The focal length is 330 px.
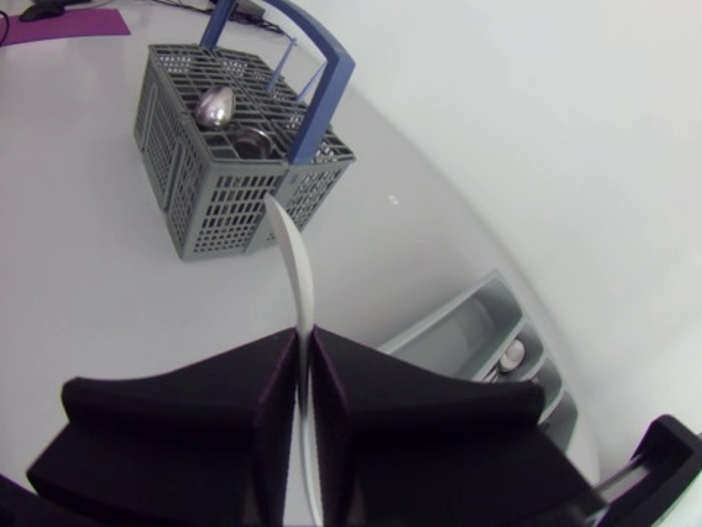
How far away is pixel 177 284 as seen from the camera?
0.257 meters

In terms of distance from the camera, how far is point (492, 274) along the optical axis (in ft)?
1.516

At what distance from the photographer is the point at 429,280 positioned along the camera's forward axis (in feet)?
1.528

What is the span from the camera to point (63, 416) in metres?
0.144

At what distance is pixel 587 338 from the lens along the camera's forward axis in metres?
0.623

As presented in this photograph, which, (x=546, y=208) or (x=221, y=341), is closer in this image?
(x=221, y=341)

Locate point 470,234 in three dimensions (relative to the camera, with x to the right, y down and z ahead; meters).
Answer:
(0.243, -0.055, 0.646)

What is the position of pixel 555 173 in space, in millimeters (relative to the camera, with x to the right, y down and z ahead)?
(442, -182, 597)

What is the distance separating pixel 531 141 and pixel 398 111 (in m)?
0.348

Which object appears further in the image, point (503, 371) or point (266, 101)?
point (503, 371)

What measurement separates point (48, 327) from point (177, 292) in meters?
0.117

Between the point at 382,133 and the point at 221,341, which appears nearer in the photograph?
the point at 221,341

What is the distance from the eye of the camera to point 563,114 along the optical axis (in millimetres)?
544

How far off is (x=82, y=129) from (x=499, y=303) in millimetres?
621

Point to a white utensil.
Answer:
(297, 262)

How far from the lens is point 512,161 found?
0.651m

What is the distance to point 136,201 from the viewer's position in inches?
10.90

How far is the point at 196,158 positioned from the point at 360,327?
0.227 m
